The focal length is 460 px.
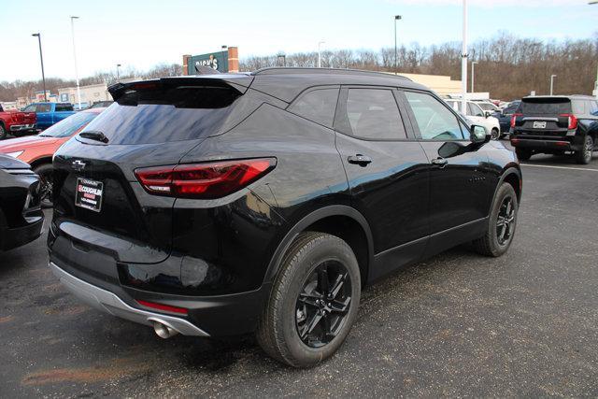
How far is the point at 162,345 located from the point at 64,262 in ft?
2.74

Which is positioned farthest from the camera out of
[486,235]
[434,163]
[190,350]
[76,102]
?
[76,102]

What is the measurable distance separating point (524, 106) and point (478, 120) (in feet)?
19.2

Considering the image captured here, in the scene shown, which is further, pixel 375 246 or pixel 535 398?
pixel 375 246

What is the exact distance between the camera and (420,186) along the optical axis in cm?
348

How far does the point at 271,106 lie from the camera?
271cm

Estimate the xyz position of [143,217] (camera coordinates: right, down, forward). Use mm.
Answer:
(-794, 91, 2373)

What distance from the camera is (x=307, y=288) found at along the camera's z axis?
2783mm

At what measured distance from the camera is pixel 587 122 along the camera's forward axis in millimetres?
12141

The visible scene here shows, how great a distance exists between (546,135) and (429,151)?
10.2 m

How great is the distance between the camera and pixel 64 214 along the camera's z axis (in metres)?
2.93

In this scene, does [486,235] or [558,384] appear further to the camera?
[486,235]

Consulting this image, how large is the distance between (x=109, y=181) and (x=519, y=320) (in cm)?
296

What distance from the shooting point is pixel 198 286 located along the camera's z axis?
91.2 inches

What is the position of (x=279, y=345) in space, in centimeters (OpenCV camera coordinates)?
(-11, 82, 260)

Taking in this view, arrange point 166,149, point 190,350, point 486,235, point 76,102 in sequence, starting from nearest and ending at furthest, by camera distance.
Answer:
point 166,149, point 190,350, point 486,235, point 76,102

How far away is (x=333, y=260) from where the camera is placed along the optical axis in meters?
2.83

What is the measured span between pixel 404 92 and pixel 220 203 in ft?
6.73

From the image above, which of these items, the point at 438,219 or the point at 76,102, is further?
the point at 76,102

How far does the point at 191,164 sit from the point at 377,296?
2195mm

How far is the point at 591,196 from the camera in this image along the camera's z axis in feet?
26.8

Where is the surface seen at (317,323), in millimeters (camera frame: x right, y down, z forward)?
(112, 765, 2861)

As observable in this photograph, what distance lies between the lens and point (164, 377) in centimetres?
273
